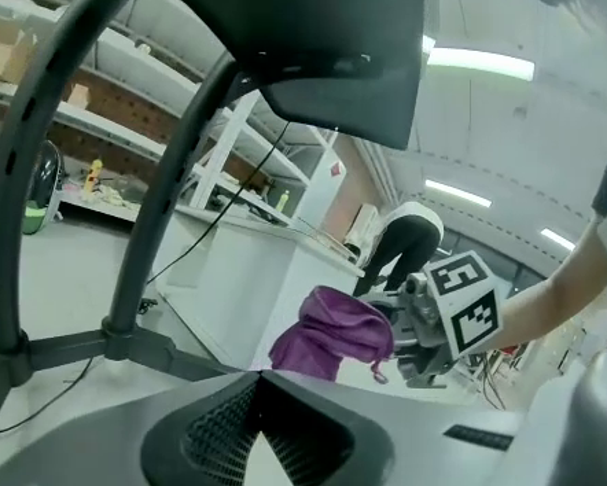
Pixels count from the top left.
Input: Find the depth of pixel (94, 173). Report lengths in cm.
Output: 85
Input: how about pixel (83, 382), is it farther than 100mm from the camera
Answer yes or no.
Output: yes
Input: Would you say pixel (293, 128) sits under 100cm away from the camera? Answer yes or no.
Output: no
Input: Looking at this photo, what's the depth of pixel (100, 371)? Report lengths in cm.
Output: 28
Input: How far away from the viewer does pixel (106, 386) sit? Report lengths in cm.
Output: 26
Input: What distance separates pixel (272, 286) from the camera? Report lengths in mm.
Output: 436
